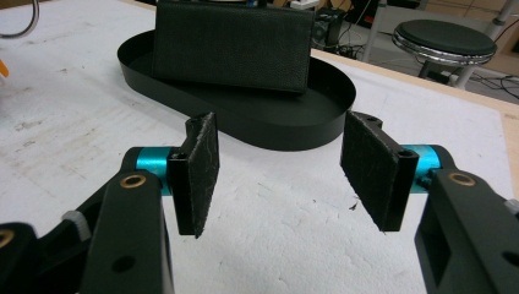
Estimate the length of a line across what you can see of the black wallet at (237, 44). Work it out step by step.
Actual span ≈ 18.0 cm
Endpoints: (156, 37), (308, 52)
Apparent span = sqrt((308 - 156)^2 + (52 - 37)^2) = 153 px
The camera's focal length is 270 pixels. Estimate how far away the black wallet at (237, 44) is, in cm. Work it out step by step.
Depth = focal length * actual span / apparent span = 270 * 18.0 / 153 = 31.8 cm
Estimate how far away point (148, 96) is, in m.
0.296
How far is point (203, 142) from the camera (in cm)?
9.4
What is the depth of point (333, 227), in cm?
19.0
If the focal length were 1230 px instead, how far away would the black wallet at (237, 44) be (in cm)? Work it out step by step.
Depth = focal length * actual span / apparent span = 1230 * 18.0 / 153 = 144.7 cm
